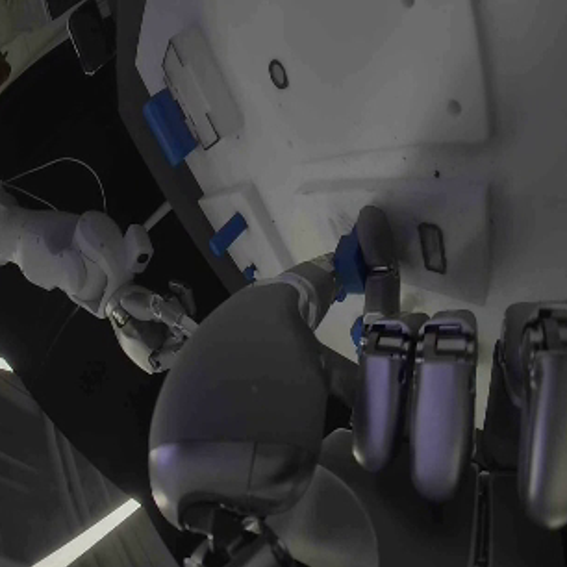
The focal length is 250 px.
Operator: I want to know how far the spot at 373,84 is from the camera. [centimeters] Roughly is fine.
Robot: 8
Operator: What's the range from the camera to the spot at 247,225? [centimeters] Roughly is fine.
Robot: 24
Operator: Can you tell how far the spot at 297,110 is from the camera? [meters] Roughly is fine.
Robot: 0.12
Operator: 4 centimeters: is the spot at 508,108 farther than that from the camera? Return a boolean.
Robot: true
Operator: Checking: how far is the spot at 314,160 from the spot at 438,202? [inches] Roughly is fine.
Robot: 3
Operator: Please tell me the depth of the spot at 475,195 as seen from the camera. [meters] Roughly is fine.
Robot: 0.07
